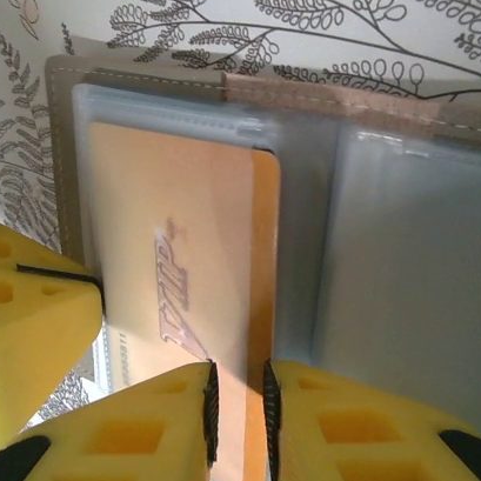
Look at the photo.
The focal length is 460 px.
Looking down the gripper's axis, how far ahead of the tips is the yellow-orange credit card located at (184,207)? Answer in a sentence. The axial distance from the jaws to the yellow-orange credit card located at (184,207) is 0.017 meters.
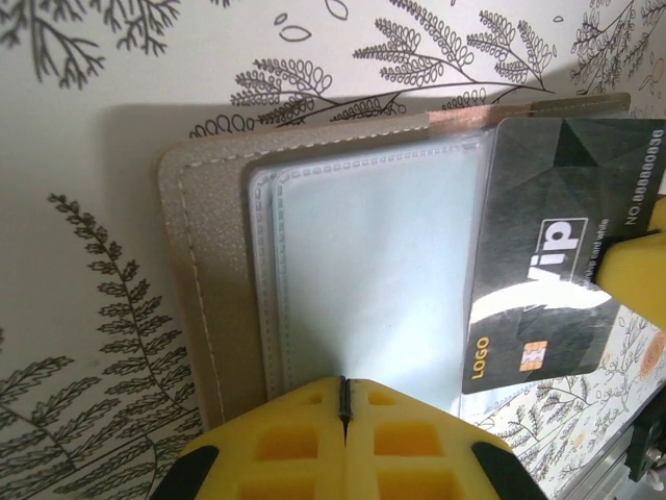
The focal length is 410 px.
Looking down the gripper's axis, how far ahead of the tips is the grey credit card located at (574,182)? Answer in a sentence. The axial distance from the jaws to the grey credit card located at (574,182) is 0.037 meters.
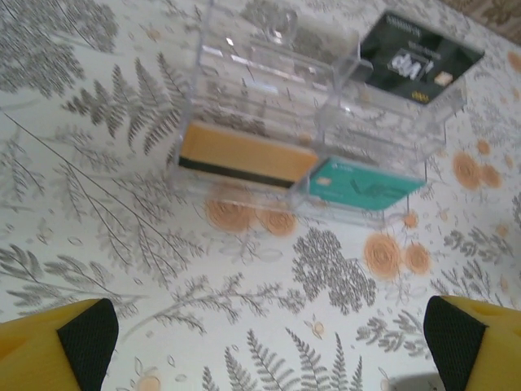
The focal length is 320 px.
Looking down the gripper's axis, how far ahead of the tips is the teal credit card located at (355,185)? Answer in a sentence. The axial distance from the jaws to the teal credit card located at (355,185) is 0.163 meters.
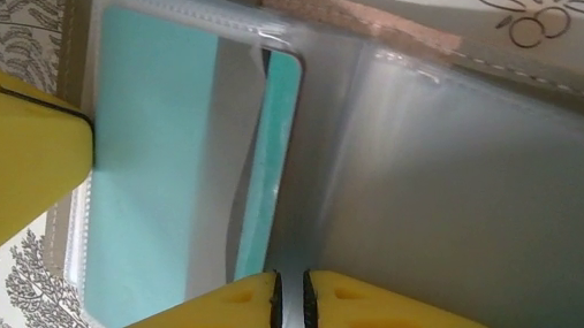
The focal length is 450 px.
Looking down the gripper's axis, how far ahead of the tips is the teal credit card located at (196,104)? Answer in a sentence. The axial distance from the jaws to the teal credit card located at (196,104) is 0.017 meters.
